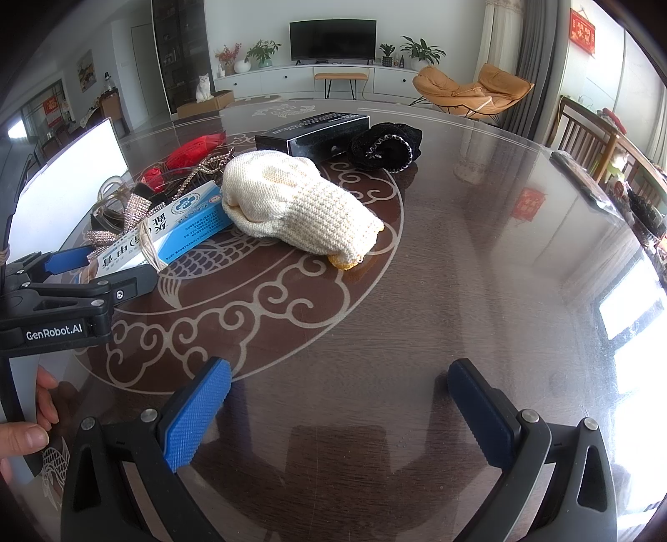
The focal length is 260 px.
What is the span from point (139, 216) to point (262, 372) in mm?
155

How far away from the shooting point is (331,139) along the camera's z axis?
201 millimetres

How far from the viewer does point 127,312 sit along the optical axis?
128mm

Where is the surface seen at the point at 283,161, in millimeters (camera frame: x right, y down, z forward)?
(-32, -74, 137)

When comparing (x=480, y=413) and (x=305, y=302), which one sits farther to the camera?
(x=305, y=302)

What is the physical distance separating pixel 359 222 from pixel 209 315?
0.10 metres

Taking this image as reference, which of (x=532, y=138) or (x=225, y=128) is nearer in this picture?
(x=225, y=128)

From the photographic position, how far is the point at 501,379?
10.6cm

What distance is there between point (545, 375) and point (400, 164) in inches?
7.16

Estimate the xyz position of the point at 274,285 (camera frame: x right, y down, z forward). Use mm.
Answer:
(-35, -1, 140)

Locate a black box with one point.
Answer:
(313,133)

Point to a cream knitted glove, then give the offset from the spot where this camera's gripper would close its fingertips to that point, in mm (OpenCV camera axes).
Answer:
[300,208], offset (-21, -79, 5)

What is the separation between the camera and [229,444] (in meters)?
0.09

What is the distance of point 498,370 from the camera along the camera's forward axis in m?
0.11

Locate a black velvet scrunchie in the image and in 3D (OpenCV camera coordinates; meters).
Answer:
(386, 146), at (0.037, -0.108, 0.174)

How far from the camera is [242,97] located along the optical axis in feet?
7.05

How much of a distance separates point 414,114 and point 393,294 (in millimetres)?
377

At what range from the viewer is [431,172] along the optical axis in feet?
0.72

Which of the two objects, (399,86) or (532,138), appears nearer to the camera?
(532,138)

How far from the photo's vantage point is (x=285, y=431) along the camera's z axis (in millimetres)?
96
